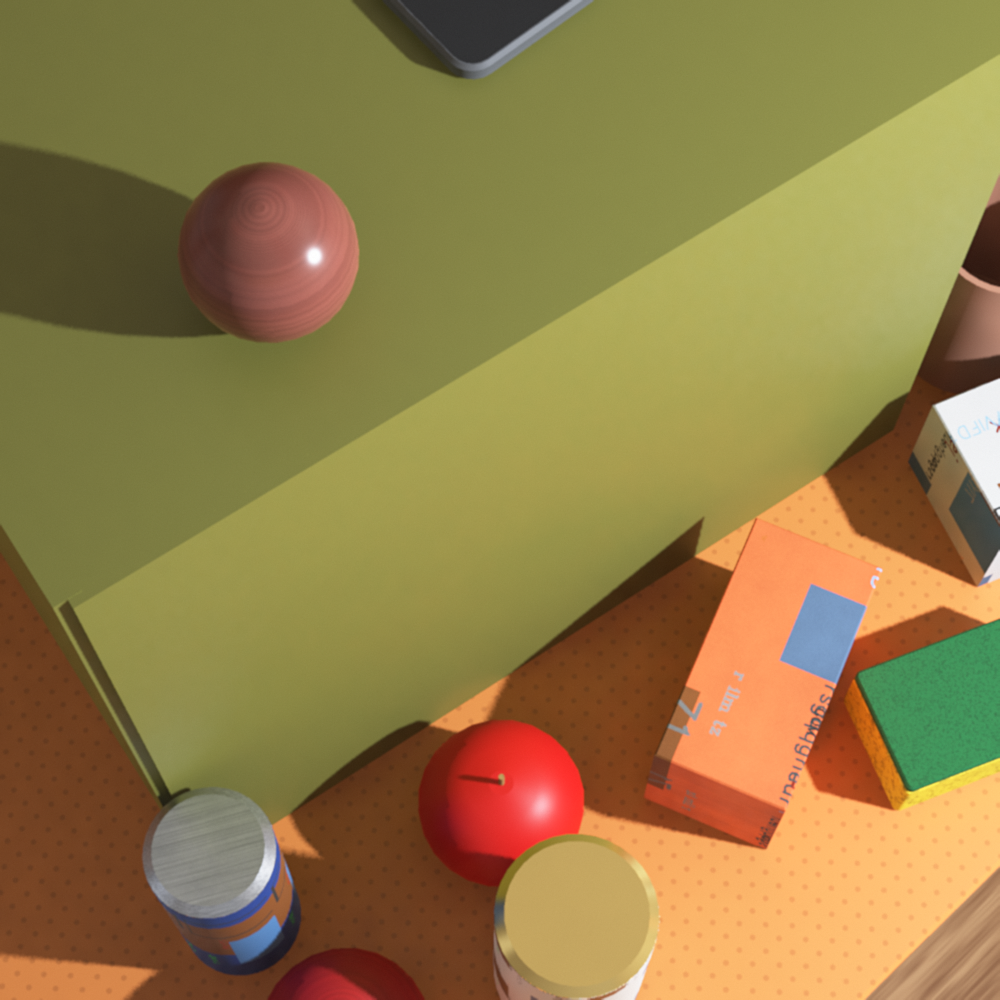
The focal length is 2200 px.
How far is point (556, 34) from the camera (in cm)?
75.9
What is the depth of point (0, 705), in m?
1.033
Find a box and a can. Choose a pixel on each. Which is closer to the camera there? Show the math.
Box: at (761, 683), depth ~ 96.1 cm
Can: at (223, 880), depth ~ 86.6 cm
Comparison: 86.6 < 96.1
Closer to the camera: can
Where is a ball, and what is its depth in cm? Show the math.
Location: (268, 252)
Opposite edges: (178, 252), (358, 252)
Size in pixels = 358 - 178 = 180 px
Physical size ~ 5.6 cm
Distance from the camera = focal length * physical size / size in pixels = 2200 * 5.6 / 180 = 68.4 cm
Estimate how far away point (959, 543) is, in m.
1.056
